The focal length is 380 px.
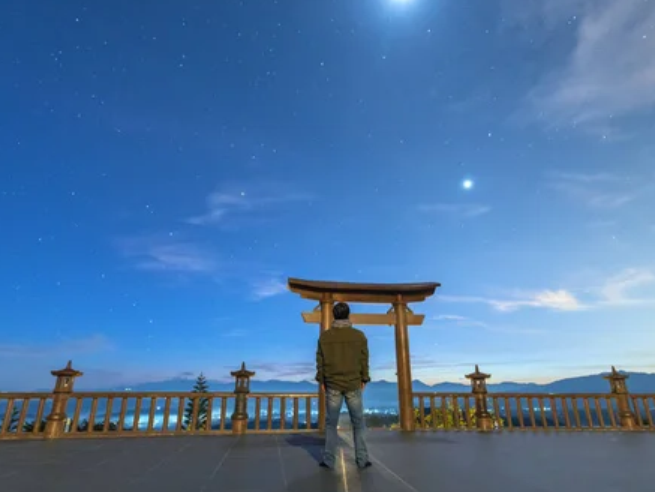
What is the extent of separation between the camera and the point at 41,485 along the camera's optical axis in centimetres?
362

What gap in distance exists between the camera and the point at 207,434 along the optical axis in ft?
26.7

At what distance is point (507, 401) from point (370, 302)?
3.99 metres

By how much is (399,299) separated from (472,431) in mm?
3229

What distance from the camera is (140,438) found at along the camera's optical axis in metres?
7.46

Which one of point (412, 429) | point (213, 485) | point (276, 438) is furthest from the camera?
point (412, 429)

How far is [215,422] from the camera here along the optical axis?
5639 cm

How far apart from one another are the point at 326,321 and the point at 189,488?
5672 mm

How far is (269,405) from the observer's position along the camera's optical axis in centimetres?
807

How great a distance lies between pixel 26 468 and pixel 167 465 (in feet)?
4.95

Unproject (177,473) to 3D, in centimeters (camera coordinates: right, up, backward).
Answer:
(-154, -239, -408)

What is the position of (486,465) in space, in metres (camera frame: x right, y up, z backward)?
(1.82, -2.53, -4.30)

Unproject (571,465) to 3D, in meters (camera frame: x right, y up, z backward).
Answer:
(2.82, -2.57, -4.31)

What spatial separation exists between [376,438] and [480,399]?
360 centimetres

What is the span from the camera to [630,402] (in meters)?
9.34

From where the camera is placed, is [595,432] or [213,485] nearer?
[213,485]

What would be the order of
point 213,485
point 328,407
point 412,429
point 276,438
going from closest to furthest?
1. point 213,485
2. point 328,407
3. point 276,438
4. point 412,429

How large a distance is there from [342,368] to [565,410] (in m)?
7.18

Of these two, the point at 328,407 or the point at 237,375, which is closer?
the point at 328,407

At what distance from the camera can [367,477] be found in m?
3.65

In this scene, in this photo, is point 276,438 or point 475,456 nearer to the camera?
point 475,456

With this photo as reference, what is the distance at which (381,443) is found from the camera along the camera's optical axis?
245 inches

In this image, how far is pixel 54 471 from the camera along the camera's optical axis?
14.1 ft
